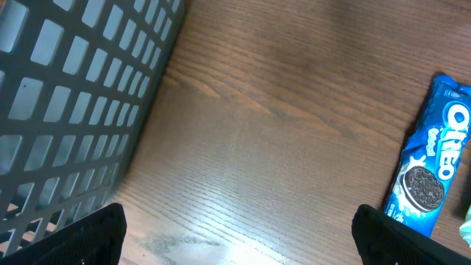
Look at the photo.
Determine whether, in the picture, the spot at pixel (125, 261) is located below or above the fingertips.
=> below
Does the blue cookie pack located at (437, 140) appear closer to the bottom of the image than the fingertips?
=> no
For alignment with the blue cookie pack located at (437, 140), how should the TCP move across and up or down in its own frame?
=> 21.8 centimetres to the right and 4.9 centimetres down
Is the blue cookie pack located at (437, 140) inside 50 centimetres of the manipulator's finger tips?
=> yes
